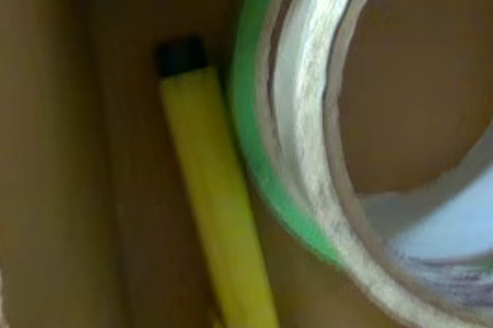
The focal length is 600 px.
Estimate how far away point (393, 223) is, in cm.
16.3
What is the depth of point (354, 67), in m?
0.166
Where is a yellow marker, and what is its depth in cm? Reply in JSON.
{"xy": [189, 84], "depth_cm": 15.7}
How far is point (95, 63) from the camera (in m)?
0.163
